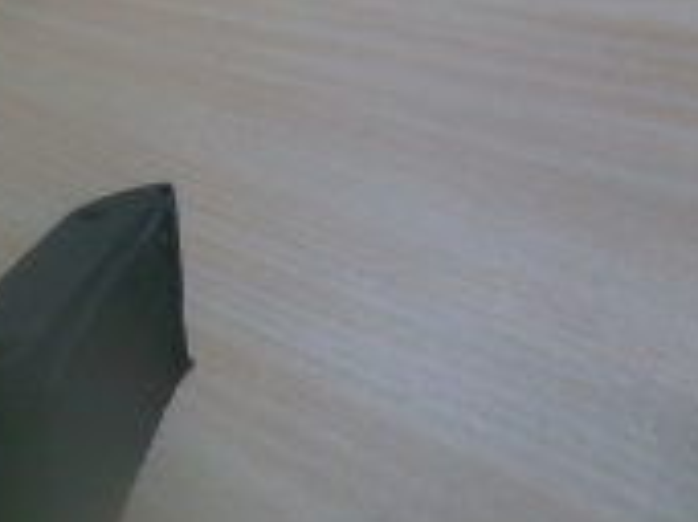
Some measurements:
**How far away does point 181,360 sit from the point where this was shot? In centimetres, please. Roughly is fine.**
11 centimetres

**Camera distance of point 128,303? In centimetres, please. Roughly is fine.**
9 centimetres

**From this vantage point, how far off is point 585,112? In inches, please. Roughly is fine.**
6 inches

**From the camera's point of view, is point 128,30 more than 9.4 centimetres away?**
yes

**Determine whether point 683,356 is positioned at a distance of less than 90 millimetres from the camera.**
no

